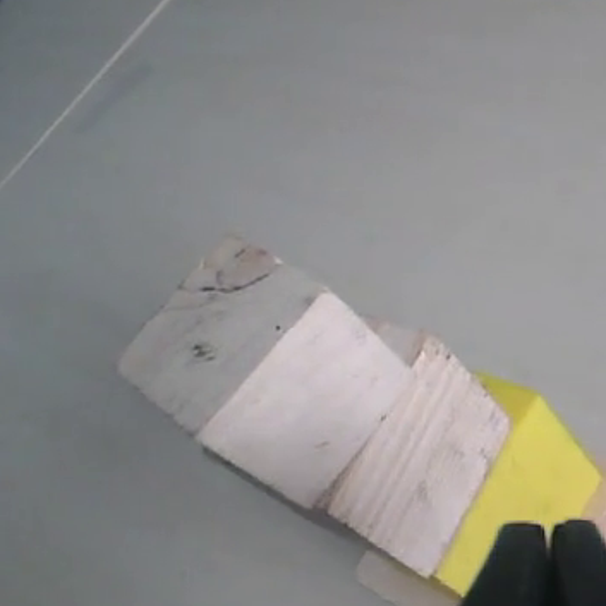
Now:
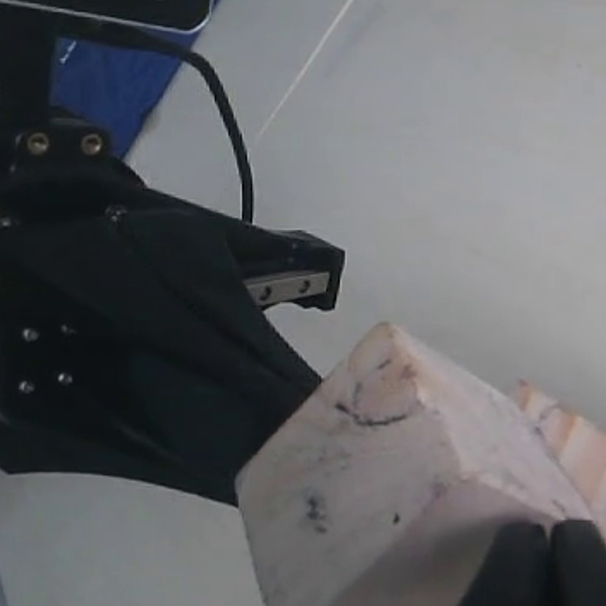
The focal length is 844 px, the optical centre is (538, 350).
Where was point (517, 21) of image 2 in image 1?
[289, 92]
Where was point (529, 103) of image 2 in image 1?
[298, 161]
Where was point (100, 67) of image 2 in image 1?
out of view
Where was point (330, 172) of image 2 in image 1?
[85, 211]
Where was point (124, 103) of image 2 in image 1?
out of view
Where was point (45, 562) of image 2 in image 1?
out of view
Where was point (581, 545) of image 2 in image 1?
on the gripper
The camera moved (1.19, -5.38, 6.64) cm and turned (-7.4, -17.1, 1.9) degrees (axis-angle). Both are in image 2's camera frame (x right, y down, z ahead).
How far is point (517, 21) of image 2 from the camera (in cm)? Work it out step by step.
In image 1: (289, 92)
Lens distortion: small
Corrected for the turn = (289, 92) rotated by (7.4, 17.1, -1.9) degrees = (532, -15)
Shift in y = -15 - 21 = -36 px
Pixels from centre = -15 - 350 = -365 px
Depth = (focal length * move down - pixels from centre * move ahead) / shift = (844 * (-5.38) - (-365) * 6.64) / (-36) = (-4540.72 - (-2423.6)) / (-36) = -2117.12 / (-36) = 58.8 cm
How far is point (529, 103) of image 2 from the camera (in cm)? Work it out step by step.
In image 1: (298, 161)
Lens distortion: small
Corrected for the turn = (298, 161) rotated by (7.4, 17.1, -1.9) degrees = (545, 56)
Shift in y = 56 - 103 = -47 px
Pixels from centre = 56 - 350 = -294 px
Depth = (focal length * move down - pixels from centre * move ahead) / shift = (844 * (-5.38) - (-294) * 6.64) / (-47) = (-4540.72 - (-1952.16)) / (-47) = -2588.56 / (-47) = 55.1 cm
